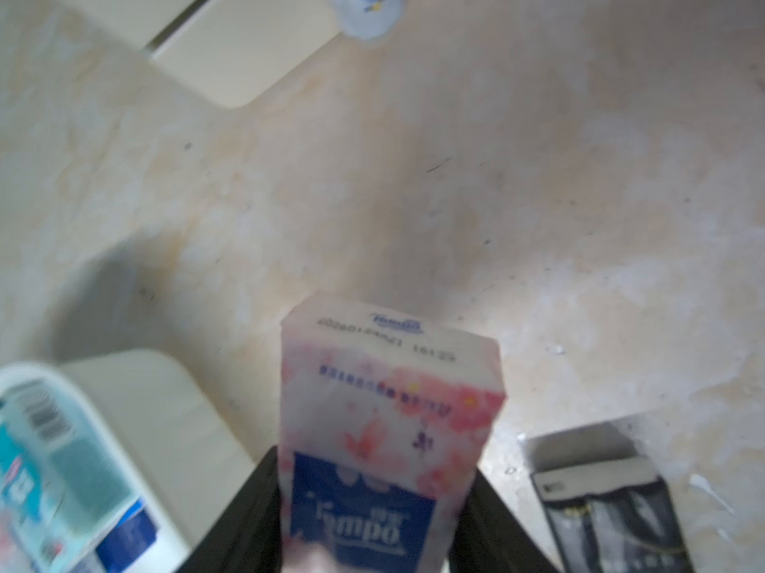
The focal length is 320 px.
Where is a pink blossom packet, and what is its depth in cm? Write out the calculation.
Position in the image: (394, 397)
Opposite edges: (280, 431), (488, 436)
Span in pixels = √((488 - 280)² + (436 - 431)²) = 208 px
True span ≈ 4.0 cm
Distance from the camera = focal length × true span / span in pixels = 320 × 4.0 / 208 = 6.2 cm
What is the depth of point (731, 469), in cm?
13.3
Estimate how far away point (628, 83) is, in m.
0.133
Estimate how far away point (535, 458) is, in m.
0.152
